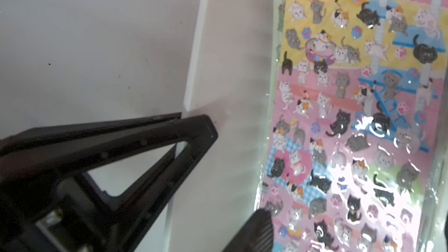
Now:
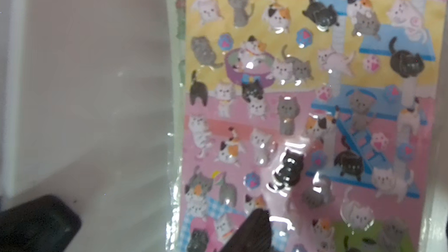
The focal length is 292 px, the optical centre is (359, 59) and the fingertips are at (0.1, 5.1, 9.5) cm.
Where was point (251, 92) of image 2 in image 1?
[320, 67]
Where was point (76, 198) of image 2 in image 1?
[217, 120]
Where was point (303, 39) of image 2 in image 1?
[355, 33]
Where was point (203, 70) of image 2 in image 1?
[291, 51]
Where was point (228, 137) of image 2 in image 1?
[303, 97]
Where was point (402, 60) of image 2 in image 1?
[421, 51]
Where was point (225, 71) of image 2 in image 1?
[304, 52]
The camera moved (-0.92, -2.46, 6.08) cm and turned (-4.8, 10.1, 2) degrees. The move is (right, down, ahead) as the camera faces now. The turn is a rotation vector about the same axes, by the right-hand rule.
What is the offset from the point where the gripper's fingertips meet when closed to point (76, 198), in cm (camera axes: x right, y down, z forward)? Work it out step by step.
Match in image 1: (217, 120)
Lens distortion: small
Corrected for the turn = (217, 120) rotated by (4.8, -10.1, -2) degrees = (152, 106)
Disparity in y = 106 - 198 = -92 px
Pixels from centre = 106 - 59 = 47 px
Depth = (focal length * move down - pixels from centre * move ahead) / disparity = (292 * (-2.46) - 47 * 6.08) / (-92) = (-718.32 - 285.76) / (-92) = -1004.08 / (-92) = 10.9 cm
Right of the camera ~ -10.6 cm
Down from the camera ~ 4.9 cm
Offset = (right, down, depth) - fingertips = (-10.6, 4.9, 10.9) - (0.1, 5.1, 9.5) = (-10.7, -0.2, 1.4) cm
Would the fingertips close on that exact spot? no
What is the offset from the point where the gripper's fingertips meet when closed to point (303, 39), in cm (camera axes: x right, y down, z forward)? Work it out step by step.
Match in image 1: (355, 33)
Lens distortion: small, but non-square pixels can throw off triangulation
Estimated depth ~ 11.0 cm
Right of the camera = (x - centre x) * depth / focal length = (303 - 359) * 11.0 / 292 = -2.1 cm
Down from the camera = (y - centre y) * depth / focal length = (39 - 59) * 11.0 / 292 = -0.8 cm
Offset = (right, down, depth) - fingertips = (-2.1, -0.8, 11.0) - (0.1, 5.1, 9.5) = (-2.2, -5.9, 1.5) cm
Would the fingertips close on that exact spot? no
